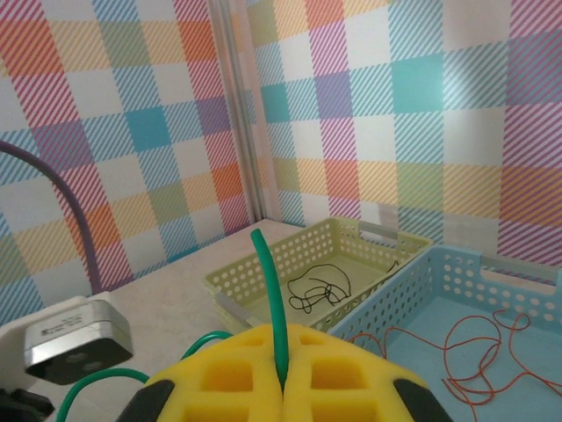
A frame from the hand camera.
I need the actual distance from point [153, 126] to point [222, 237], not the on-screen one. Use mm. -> 340 millimeters
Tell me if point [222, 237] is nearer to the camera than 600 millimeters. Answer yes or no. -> no
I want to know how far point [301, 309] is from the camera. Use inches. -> 20.9 inches
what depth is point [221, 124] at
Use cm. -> 88.9 centimeters
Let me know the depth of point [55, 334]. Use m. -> 0.181 meters
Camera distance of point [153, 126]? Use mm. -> 769 millimeters
